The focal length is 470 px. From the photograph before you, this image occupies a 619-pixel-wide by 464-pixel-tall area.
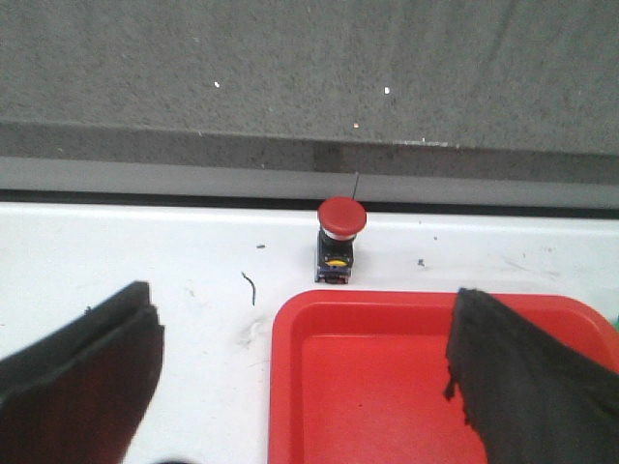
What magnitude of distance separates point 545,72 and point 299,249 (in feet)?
1.078

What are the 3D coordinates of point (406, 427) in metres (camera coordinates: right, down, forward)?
(0.067, 0.152, 0.334)

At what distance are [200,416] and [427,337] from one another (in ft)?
0.597

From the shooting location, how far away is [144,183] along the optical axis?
44.1 centimetres

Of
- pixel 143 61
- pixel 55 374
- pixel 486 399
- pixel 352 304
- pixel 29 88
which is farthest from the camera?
pixel 143 61

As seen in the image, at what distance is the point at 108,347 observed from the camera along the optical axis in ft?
0.265

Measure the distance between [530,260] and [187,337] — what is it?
0.318 meters

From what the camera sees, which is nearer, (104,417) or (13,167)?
(104,417)

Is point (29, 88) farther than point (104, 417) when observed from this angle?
Yes

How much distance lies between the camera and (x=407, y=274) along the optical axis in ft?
1.397

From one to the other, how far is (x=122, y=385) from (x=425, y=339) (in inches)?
12.95

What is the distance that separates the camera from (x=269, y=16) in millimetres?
543

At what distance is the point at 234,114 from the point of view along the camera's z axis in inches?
16.12

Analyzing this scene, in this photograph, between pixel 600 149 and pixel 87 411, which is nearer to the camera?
pixel 87 411

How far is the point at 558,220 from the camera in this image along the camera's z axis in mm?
488

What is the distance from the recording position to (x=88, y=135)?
0.390 meters

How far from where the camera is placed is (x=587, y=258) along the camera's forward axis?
459 millimetres

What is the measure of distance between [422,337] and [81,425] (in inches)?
13.34

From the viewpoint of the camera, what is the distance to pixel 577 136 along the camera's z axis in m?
0.433

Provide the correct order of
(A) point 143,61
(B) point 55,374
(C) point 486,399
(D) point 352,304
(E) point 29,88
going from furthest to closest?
(A) point 143,61 → (E) point 29,88 → (D) point 352,304 → (C) point 486,399 → (B) point 55,374

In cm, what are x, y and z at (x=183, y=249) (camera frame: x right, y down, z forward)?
(-11.3, 3.5, 42.4)

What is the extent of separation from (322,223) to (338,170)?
0.255 ft

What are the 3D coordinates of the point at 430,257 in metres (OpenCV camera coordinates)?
(0.112, 0.044, 0.441)
